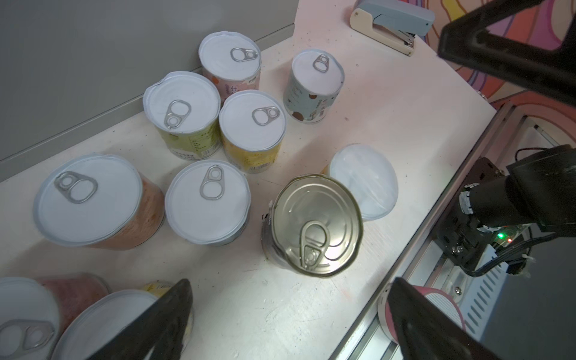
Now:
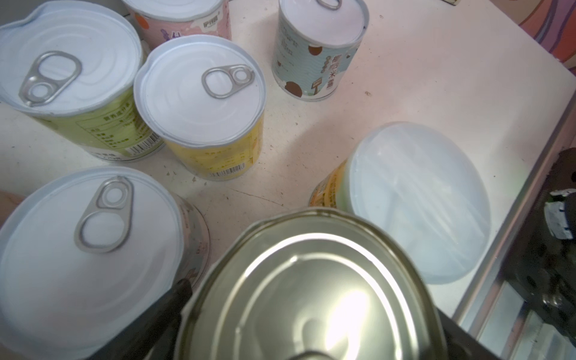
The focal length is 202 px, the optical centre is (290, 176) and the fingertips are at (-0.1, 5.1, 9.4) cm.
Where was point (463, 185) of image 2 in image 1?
[385, 174]
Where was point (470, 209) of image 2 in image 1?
[387, 186]
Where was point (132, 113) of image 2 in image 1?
[212, 132]
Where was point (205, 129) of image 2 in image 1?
[255, 142]
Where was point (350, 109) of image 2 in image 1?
[334, 129]
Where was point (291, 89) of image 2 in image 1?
[296, 116]
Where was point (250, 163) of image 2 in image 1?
[272, 162]
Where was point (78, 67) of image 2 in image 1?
[189, 108]
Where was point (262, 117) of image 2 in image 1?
[284, 136]
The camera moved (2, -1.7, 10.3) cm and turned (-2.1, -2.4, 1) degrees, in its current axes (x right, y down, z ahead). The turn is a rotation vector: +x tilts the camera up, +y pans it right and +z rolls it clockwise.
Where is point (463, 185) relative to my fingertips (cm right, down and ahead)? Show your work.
In image 1: (385, 174)
Lens distortion: small
With the camera's turn undone = (385, 174) rotated by (2.1, 2.4, -1) degrees = (396, 165)
Shift in x = 396 - 463 = -67 px
Pixels from centre = 396 - 290 = 106 px
Depth = (focal length × move right - pixels from centre × move ahead) / shift = (202 × 2 - 106 × 10.3) / (-67) = (404 - 1091.8) / (-67) = -687.8 / (-67) = 10.3 cm
Right of the camera = (x - centre x) × depth / focal length = (463 - 290) × 10.3 / 202 = 8.8 cm
Down from the camera = (y - centre y) × depth / focal length = (185 - 176) × 10.3 / 202 = 0.5 cm
From the fingertips = (right, down, depth) - fingertips = (8.8, 0.5, 10.3) - (-0.1, 5.1, 9.4) = (8.9, -4.6, 0.9) cm
Would the fingertips close on that exact spot? no
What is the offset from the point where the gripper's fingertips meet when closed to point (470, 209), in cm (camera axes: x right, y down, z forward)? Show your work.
In image 1: (387, 186)
Lens distortion: small
With the camera's turn undone = (387, 186) rotated by (2.1, 2.4, -1) degrees = (398, 177)
Shift in x = 398 - 470 = -72 px
Pixels from centre = 398 - 290 = 108 px
Depth = (focal length × move right - pixels from centre × move ahead) / shift = (202 × 2 - 108 × 10.3) / (-72) = (404 - 1112.4) / (-72) = -708.4 / (-72) = 9.8 cm
Right of the camera = (x - centre x) × depth / focal length = (470 - 290) × 9.8 / 202 = 8.7 cm
Down from the camera = (y - centre y) × depth / focal length = (209 - 176) × 9.8 / 202 = 1.6 cm
From the fingertips = (right, down, depth) - fingertips = (8.7, 1.6, 9.8) - (-0.1, 5.1, 9.4) = (8.8, -3.5, 0.4) cm
Would the fingertips close on that exact spot? no
